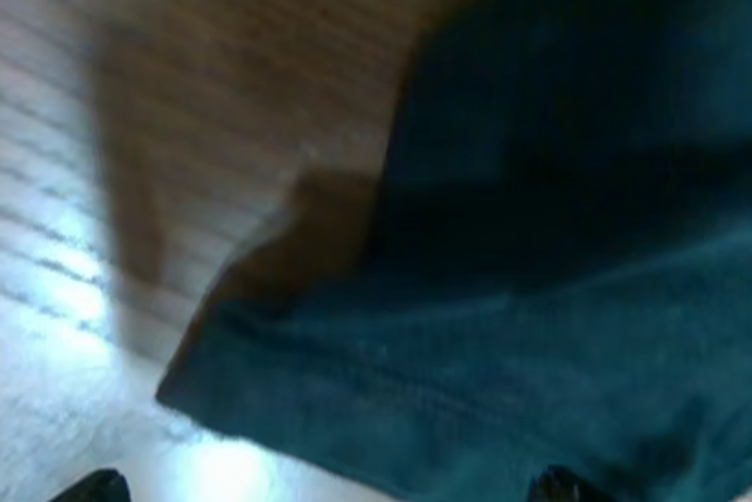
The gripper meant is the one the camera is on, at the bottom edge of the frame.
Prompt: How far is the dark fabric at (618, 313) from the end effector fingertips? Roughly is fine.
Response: around 8 centimetres

